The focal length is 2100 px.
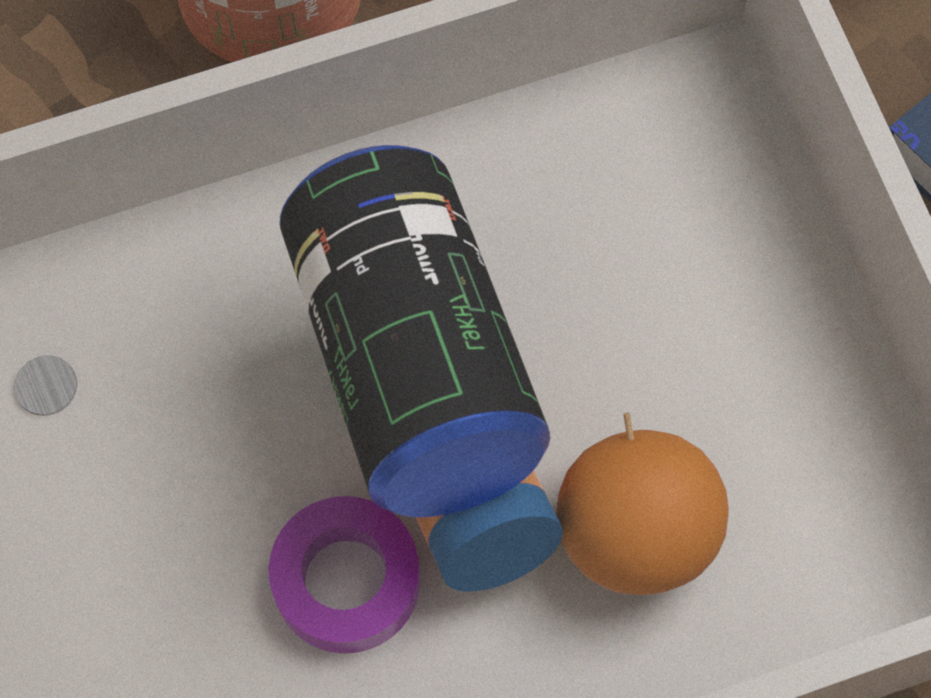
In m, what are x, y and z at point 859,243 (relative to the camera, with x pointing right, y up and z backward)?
(0.158, 0.042, -0.843)

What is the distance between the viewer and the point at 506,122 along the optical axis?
88.2cm

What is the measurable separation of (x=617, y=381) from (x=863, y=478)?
4.08 inches

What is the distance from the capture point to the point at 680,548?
0.76 metres

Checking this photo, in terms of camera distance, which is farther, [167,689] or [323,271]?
[167,689]

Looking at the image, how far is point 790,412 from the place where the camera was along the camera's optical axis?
83.5cm

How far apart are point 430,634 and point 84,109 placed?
240 mm

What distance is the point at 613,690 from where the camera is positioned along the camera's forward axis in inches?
31.34

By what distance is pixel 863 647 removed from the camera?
72.8cm

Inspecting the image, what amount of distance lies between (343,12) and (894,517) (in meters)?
0.31

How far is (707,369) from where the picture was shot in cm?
84.2

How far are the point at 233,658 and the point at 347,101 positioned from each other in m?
0.23

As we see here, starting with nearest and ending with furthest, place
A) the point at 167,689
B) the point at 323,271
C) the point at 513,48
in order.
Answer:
the point at 323,271 → the point at 167,689 → the point at 513,48

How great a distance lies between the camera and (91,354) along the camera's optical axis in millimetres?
846

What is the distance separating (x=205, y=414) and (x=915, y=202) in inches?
11.33

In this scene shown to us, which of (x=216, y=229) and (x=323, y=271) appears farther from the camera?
(x=216, y=229)

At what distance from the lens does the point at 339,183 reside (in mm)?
747

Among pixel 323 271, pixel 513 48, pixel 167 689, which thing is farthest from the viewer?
pixel 513 48

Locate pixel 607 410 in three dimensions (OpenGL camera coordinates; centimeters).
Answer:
(5.7, -2.4, -83.6)

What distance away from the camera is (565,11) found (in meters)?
0.84

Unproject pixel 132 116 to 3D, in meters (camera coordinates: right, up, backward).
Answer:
(-0.127, 0.089, -0.804)

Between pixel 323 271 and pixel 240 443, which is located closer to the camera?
pixel 323 271

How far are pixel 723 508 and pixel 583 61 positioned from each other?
0.22m
